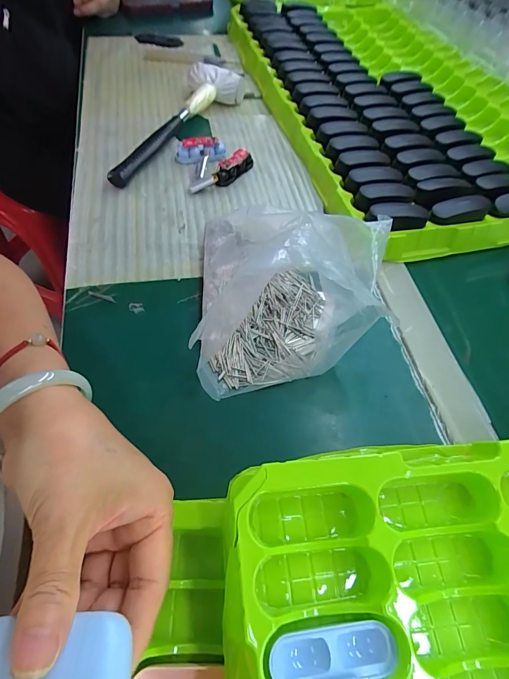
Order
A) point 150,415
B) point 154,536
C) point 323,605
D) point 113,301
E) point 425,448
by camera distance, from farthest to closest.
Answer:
point 113,301
point 150,415
point 425,448
point 323,605
point 154,536

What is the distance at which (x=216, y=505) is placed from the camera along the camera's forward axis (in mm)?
230

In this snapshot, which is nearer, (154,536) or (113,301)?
(154,536)

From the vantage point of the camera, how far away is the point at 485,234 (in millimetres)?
411

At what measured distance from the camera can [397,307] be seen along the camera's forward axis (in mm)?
363

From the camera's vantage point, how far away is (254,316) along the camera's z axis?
336 mm

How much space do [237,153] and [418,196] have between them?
210mm

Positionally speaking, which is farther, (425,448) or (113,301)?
(113,301)

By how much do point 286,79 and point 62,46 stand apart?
352 mm

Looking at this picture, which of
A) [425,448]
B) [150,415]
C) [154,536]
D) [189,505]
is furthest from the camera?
[150,415]

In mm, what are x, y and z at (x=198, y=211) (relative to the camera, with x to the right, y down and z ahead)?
(-62, -140, 408)

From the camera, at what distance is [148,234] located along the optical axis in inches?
15.22

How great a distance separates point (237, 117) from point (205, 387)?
1.334ft

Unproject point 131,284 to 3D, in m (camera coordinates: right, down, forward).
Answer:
(-0.118, -0.052, 0.352)

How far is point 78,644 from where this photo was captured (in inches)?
5.52

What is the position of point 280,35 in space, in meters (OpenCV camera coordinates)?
(0.040, -0.471, 0.585)

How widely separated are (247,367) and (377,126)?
367 millimetres

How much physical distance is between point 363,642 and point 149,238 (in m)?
0.364

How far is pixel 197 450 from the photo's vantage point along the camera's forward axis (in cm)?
28.8

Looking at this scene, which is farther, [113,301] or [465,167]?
[465,167]

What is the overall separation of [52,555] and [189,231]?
0.319 metres

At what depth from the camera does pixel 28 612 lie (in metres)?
0.136

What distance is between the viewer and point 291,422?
29.9cm
